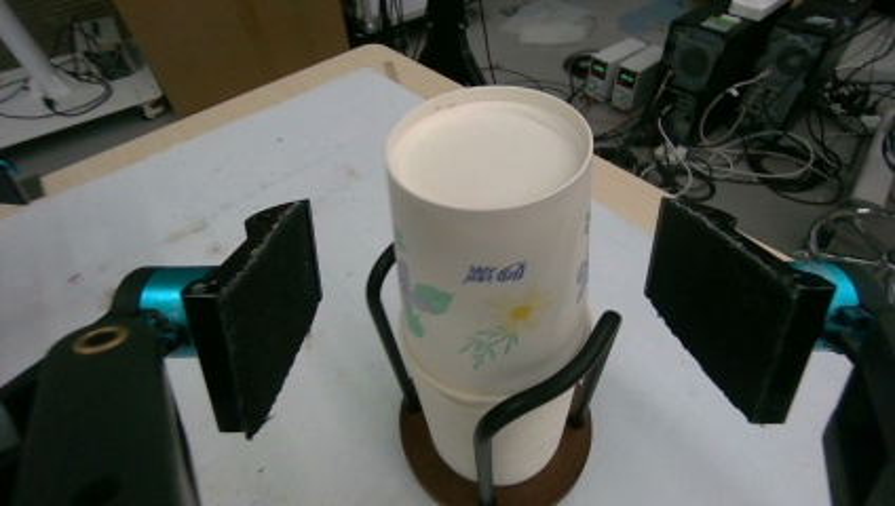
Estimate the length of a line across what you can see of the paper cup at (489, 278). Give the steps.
Physical size: about 9.9 cm
Edge pixels: (489, 87), (489, 395)
Apparent size = 395 - 87 = 308 px
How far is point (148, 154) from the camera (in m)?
0.496
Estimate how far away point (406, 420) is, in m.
0.258
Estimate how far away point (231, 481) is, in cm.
25.1
